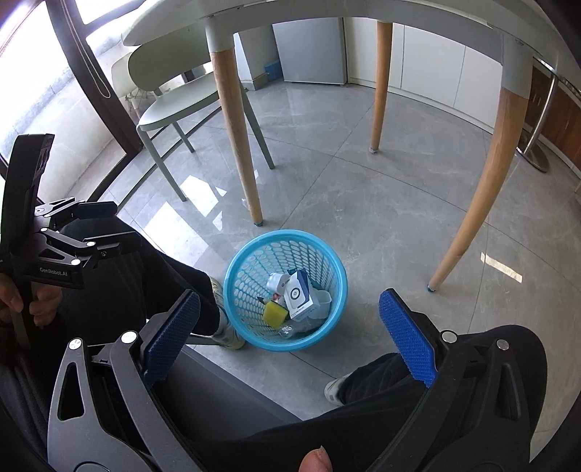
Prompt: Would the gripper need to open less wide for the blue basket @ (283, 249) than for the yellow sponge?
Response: No.

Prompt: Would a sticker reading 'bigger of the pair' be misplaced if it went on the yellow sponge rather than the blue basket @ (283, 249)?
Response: Yes.

